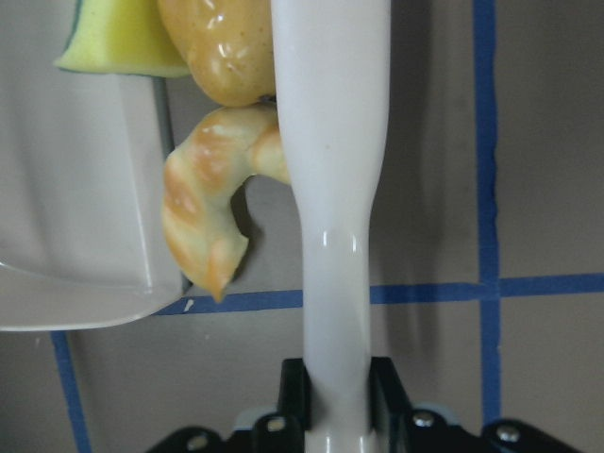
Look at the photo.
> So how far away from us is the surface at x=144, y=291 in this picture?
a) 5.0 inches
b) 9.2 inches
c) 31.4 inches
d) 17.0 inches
b)
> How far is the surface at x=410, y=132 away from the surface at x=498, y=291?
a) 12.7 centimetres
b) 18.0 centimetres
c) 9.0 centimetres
c)
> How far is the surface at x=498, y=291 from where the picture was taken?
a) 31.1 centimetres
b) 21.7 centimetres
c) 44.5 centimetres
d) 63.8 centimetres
b)
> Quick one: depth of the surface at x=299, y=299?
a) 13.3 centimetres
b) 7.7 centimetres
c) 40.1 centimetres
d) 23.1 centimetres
d)
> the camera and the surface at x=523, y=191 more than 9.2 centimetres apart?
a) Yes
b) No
a)
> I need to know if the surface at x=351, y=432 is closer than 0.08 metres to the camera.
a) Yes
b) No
b)
